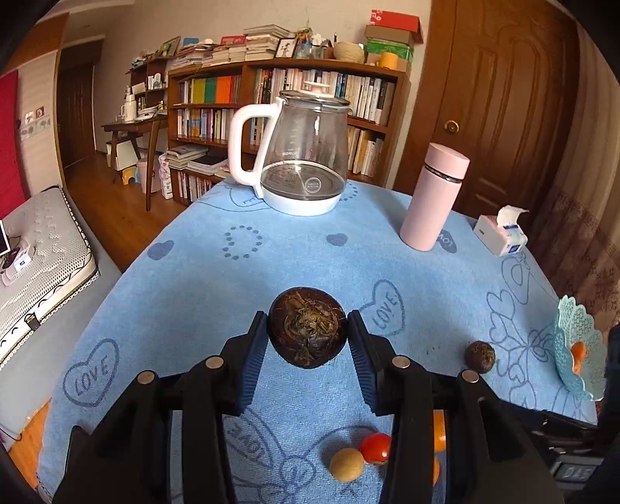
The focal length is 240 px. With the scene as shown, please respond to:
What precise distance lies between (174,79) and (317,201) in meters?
1.795

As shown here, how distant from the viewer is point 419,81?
0.825 m

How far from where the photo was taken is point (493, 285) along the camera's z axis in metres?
0.304

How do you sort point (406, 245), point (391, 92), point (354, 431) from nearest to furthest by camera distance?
1. point (354, 431)
2. point (406, 245)
3. point (391, 92)

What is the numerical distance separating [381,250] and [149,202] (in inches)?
77.53

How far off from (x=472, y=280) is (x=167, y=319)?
1.341 feet

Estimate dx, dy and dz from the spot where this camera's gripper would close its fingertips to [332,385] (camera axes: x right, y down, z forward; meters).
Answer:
(0.021, 0.075, 0.049)

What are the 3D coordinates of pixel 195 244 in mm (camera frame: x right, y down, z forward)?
(-140, -14, 274)

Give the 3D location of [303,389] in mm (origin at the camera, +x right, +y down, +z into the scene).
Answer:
(-3, 110, 174)

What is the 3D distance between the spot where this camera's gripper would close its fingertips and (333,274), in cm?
15.3

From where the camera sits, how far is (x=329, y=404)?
167 millimetres

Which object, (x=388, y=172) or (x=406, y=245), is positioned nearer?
(x=406, y=245)

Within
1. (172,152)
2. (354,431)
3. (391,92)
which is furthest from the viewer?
(172,152)

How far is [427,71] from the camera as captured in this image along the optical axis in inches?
30.29

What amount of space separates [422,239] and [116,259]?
1.659 meters

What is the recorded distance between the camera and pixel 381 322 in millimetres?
237

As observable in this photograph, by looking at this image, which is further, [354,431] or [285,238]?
[285,238]

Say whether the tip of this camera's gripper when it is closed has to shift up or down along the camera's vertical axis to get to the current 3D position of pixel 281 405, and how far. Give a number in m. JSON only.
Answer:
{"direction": "down", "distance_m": 0.083}

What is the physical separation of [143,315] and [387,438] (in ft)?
0.785

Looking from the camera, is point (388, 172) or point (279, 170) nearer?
point (279, 170)

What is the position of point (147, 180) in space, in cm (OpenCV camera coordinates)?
(-128.1, -60.0, 151.7)

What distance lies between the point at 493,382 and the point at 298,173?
38.1 centimetres

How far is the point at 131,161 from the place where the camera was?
2.062 metres

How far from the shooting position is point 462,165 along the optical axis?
255mm

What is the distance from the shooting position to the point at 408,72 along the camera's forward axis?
2.539ft

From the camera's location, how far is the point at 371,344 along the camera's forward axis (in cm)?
9.0

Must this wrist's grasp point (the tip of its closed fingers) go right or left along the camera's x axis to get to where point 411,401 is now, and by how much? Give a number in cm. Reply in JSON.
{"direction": "right", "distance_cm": 3.1}
